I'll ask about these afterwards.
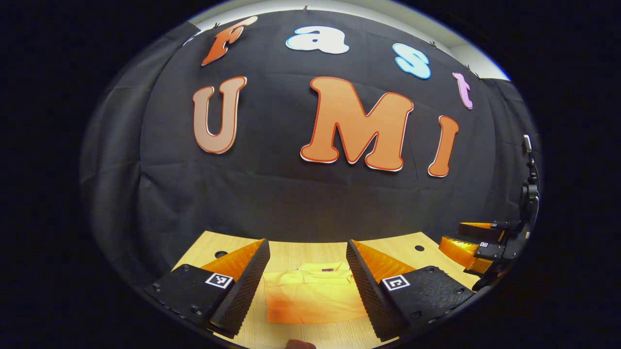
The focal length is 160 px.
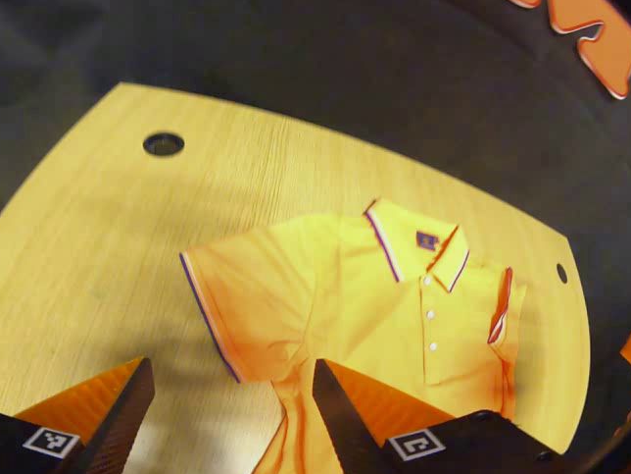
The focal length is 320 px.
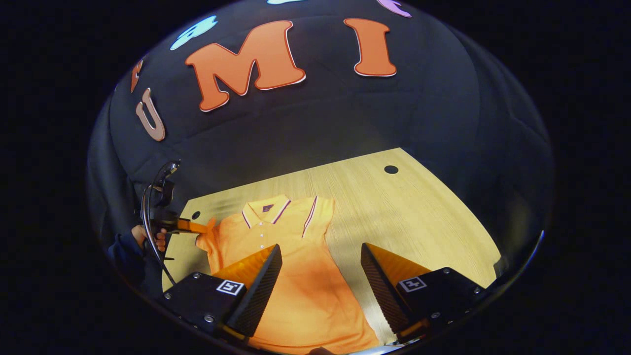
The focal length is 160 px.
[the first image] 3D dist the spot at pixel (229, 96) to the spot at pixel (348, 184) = 493 mm
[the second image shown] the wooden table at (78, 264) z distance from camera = 236 mm
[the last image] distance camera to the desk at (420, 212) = 368 mm
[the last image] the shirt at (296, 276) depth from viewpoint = 290 mm
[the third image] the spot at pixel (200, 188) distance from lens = 602 mm
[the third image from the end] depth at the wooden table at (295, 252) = 544 mm
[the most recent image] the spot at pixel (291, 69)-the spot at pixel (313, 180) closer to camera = the spot at pixel (291, 69)
